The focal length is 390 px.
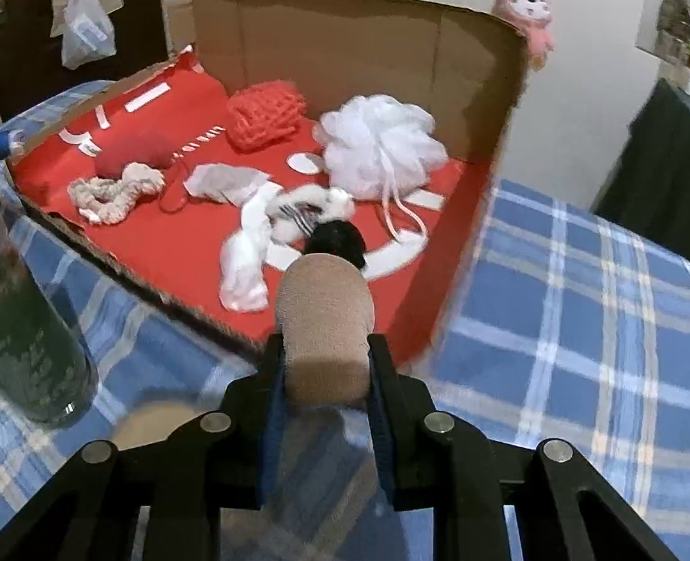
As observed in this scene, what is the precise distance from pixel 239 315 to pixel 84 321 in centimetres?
10.4

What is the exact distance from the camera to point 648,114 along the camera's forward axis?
778 mm

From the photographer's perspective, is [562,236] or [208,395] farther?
[562,236]

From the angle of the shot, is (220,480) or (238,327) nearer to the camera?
(220,480)

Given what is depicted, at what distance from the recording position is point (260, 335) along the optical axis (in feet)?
0.686

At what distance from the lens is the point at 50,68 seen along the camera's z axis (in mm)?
944

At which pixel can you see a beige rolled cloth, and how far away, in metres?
[325, 324], 0.107 metres

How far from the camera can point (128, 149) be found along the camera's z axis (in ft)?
0.962

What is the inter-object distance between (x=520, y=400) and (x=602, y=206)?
1.175 meters

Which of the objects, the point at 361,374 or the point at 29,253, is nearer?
the point at 361,374

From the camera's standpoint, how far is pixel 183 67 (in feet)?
1.232

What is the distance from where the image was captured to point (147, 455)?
0.070 metres

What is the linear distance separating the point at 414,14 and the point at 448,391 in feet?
0.936

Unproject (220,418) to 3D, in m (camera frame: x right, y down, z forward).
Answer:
(-0.026, 0.030, 0.079)

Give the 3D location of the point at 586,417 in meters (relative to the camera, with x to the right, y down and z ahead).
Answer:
(0.135, 0.079, 0.182)

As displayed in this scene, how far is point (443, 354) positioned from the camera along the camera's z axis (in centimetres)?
21.1

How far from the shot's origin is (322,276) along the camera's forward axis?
12.2 cm

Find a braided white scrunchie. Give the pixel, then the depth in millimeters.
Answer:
(116, 193), 270 millimeters

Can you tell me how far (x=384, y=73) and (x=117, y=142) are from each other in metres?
0.263
